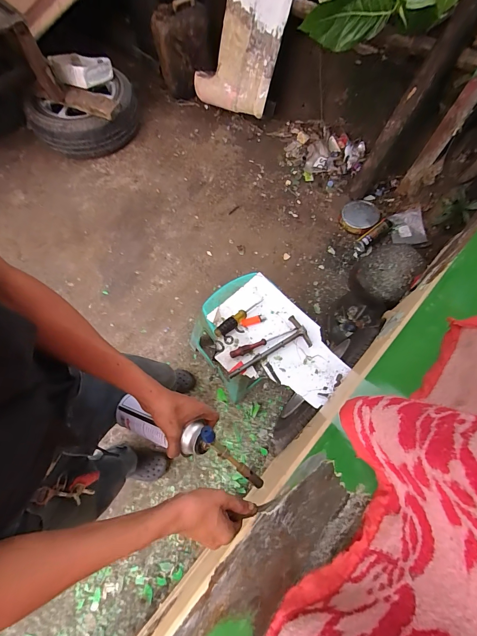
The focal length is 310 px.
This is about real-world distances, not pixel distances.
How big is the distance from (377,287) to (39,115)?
181.6 centimetres

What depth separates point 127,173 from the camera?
1.666 m

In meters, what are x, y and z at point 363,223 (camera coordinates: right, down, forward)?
(0.623, -0.472, 1.526)

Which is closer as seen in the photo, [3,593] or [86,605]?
[3,593]

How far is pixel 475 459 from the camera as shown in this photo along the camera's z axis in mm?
171

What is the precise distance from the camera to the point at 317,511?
15.71 inches

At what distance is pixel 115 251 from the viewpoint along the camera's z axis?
1.503 metres

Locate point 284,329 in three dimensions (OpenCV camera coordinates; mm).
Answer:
(133, 34, 896)

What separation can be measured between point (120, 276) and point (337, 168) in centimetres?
128.8

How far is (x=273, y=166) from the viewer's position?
67.03 inches

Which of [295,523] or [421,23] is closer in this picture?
[295,523]

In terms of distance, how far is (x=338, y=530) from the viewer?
1.083ft

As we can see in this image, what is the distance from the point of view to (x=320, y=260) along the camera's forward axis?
59.66 inches

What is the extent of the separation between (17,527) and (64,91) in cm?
186.8

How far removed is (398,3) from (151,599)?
204.3cm

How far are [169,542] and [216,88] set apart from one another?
2.114 metres

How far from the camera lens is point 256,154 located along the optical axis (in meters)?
1.732

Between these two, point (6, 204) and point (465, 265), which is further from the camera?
point (6, 204)

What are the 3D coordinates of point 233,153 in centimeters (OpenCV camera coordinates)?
(-3.1, -92.7, 172.6)

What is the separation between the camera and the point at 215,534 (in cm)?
41.5

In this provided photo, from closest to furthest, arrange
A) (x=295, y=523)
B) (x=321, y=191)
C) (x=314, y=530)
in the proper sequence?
(x=314, y=530)
(x=295, y=523)
(x=321, y=191)

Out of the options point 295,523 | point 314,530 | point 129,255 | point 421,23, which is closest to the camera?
point 314,530

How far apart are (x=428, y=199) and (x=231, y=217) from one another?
0.953m
